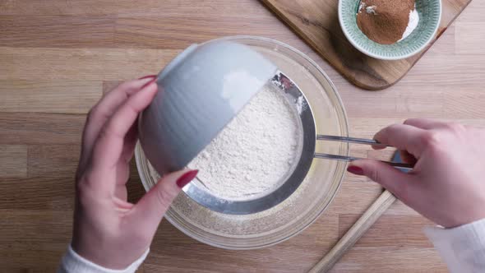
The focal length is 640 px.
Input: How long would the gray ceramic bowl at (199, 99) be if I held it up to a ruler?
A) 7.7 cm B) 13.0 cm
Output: B)
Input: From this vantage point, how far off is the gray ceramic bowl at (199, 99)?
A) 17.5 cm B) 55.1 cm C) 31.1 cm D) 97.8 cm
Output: B)
